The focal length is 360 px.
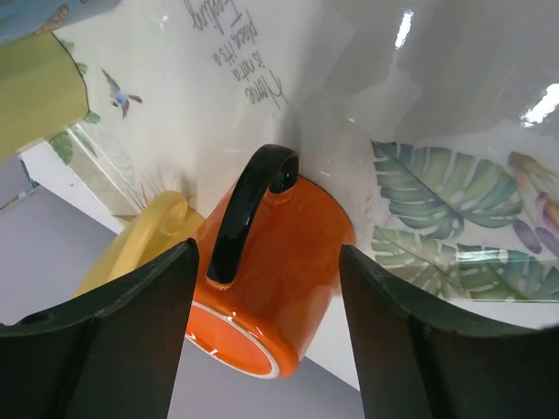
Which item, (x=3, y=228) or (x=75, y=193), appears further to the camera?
(x=3, y=228)

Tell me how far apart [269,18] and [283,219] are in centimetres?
9.1

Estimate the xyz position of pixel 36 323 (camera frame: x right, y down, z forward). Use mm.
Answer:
(-48, 23, 70)

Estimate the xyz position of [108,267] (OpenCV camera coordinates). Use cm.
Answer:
(-11.5, 3.9, 23.9)

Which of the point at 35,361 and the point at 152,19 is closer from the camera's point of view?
the point at 35,361

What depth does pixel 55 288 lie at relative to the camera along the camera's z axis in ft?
1.29

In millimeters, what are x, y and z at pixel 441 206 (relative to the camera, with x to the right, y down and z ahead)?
(78, -1, 172)

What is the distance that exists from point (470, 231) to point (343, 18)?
114mm

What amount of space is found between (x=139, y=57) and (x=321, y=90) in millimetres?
109

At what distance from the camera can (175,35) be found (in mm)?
177

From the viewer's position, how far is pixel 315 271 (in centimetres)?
17.7

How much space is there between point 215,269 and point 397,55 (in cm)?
11.2

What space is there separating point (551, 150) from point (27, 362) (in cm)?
16.7

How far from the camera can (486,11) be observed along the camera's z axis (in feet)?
0.38

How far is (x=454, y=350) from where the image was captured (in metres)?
0.05

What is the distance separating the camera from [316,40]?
0.15 meters

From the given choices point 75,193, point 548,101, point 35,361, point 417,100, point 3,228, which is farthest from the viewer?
point 3,228

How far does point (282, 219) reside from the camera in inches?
7.12

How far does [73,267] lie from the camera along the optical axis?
16.18 inches

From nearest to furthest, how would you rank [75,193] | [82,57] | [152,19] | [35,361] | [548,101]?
[35,361] < [548,101] < [152,19] < [82,57] < [75,193]

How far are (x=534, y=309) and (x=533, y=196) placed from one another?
0.08 meters

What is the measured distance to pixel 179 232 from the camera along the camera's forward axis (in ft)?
0.87
